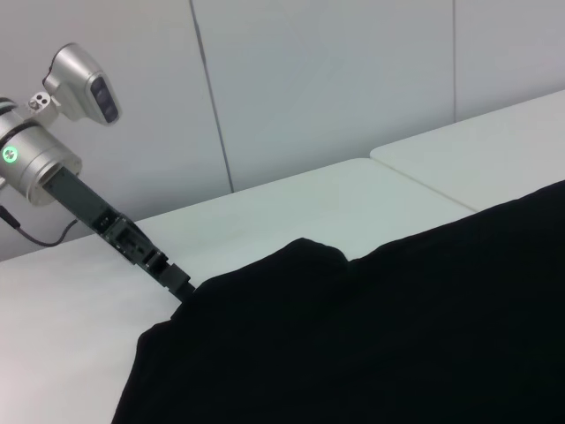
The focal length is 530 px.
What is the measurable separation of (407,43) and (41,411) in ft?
2.16

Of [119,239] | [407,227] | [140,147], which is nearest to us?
[119,239]

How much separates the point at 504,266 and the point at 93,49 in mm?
527

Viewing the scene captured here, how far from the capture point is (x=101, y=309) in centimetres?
54.4

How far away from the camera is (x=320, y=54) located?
2.468 feet

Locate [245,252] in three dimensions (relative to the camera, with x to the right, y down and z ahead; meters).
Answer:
(-0.047, 0.044, 0.599)

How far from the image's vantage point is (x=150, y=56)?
681 millimetres

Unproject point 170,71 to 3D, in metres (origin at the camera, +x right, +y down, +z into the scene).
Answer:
(-0.152, -0.184, 0.696)

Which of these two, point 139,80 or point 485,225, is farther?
point 139,80

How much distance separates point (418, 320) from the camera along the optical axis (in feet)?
1.45

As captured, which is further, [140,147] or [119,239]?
[140,147]

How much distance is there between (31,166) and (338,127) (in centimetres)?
47.4

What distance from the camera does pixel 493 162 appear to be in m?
0.70

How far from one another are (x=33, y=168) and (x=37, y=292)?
21.0 centimetres

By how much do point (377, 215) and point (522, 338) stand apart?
252mm

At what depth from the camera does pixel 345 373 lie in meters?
0.40

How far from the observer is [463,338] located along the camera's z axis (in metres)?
0.41

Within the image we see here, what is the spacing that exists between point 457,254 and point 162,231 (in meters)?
0.36

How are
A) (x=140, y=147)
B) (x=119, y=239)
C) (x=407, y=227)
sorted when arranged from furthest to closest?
(x=140, y=147) > (x=407, y=227) > (x=119, y=239)

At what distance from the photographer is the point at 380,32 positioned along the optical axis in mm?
770

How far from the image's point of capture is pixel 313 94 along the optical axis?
2.540 feet

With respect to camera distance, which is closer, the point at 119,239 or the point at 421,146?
the point at 119,239

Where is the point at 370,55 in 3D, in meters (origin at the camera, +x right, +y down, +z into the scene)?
(0.119, -0.229, 0.778)
